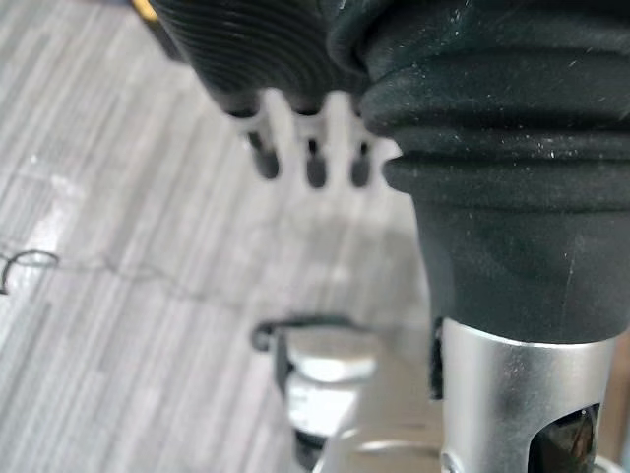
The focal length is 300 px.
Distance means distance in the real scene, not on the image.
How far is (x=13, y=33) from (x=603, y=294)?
113.4 centimetres

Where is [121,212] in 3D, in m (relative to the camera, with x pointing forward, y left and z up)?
(0.592, 0.400, 0.068)

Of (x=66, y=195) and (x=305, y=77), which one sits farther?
(x=66, y=195)

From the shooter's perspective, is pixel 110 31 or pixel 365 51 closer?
pixel 365 51

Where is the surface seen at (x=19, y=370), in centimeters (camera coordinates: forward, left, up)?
(53.6, 55.4, -22.4)

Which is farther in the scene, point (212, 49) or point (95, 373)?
point (95, 373)

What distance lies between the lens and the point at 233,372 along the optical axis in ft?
1.750

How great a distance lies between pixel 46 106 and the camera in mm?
637

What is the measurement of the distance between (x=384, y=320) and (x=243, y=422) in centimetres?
30.4

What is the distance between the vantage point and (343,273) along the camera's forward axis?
0.566 m

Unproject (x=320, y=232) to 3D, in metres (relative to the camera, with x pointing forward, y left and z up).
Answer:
(0.579, 0.006, 0.028)

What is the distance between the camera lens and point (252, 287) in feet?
1.843

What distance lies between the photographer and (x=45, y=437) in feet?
1.687

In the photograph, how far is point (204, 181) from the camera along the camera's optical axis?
59.8 centimetres

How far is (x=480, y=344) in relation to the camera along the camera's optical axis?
106mm

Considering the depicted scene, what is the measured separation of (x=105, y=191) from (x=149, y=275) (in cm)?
19.8

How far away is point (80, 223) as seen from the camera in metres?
0.588

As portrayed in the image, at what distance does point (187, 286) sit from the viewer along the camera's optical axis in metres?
0.564

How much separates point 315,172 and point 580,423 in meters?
0.159

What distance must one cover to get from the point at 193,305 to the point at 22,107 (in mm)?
587

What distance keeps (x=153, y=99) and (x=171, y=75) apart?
0.216 ft
